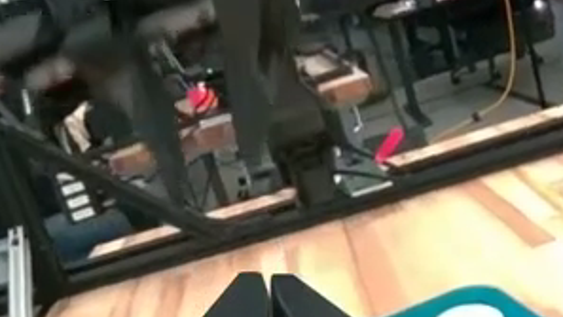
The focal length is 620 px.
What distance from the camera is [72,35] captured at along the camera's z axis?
27.0cm

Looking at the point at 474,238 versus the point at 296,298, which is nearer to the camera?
the point at 296,298

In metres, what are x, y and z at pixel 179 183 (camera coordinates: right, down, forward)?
(-0.045, 0.011, 0.264)

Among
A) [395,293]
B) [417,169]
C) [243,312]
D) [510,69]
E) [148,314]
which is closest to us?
[243,312]

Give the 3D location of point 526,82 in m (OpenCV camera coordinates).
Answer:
(1.458, -0.449, 3.906)

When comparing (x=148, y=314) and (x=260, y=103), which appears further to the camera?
(x=148, y=314)

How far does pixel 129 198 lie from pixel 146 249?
98 millimetres

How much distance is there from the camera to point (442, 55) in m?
4.00

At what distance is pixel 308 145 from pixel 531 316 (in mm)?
438

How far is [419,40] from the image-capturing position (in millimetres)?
3977

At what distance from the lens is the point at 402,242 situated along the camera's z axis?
0.63 metres

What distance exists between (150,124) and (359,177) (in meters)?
0.53

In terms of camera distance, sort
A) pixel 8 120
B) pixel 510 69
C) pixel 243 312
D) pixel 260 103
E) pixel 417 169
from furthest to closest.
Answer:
pixel 510 69 > pixel 417 169 > pixel 8 120 > pixel 260 103 > pixel 243 312

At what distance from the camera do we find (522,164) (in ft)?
2.44

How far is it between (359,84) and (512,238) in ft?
4.02

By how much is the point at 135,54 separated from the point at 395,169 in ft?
1.83

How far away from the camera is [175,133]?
0.921 ft

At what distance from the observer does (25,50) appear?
0.881 ft

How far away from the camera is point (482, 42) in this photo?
156.46 inches

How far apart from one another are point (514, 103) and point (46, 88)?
368.0 cm

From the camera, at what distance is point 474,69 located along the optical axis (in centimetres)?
404.6

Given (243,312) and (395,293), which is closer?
(243,312)

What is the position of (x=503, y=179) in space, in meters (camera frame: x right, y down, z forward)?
(0.246, 0.025, 0.718)
